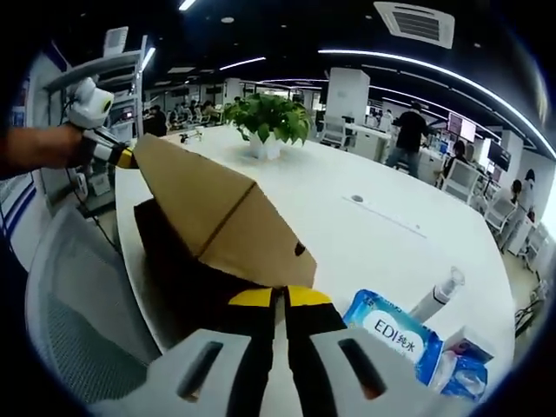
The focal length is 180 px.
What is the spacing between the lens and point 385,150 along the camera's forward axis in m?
2.868

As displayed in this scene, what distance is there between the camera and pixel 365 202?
52.2 cm

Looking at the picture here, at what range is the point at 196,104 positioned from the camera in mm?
5378

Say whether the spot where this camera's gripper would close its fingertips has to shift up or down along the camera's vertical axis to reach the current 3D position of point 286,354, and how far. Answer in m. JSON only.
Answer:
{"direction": "down", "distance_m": 0.133}

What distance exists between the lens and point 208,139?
115.8 cm

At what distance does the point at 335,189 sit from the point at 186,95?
7065mm

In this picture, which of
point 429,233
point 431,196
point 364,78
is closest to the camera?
point 429,233

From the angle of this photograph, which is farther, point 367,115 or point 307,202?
point 367,115

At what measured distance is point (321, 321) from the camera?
0.067 meters

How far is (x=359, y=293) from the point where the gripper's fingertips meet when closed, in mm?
157

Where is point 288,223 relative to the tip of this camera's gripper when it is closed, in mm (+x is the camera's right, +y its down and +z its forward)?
(12, -14, 285)

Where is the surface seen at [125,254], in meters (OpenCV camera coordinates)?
(-0.322, 0.102, 0.274)

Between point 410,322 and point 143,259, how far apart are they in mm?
465

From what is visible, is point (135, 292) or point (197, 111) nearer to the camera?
point (135, 292)

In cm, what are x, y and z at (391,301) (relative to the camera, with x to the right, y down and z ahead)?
(19.3, 16.3, 23.8)

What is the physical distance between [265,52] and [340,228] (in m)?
5.814

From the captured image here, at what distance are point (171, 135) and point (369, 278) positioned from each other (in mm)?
1707

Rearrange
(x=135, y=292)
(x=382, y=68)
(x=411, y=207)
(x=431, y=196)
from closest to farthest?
(x=135, y=292)
(x=411, y=207)
(x=431, y=196)
(x=382, y=68)

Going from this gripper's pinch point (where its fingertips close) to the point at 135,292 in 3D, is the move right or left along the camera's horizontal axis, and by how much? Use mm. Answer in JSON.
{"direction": "left", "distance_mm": 254}

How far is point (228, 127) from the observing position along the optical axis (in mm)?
1624

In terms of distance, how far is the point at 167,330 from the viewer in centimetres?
17.6

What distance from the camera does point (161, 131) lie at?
2.771 meters

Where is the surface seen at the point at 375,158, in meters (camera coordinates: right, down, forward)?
(1.718, -0.833, 2.842)

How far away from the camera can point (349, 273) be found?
29.7cm

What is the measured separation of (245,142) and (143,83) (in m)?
6.394

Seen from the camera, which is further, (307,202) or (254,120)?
(254,120)

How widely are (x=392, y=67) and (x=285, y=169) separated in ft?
17.886
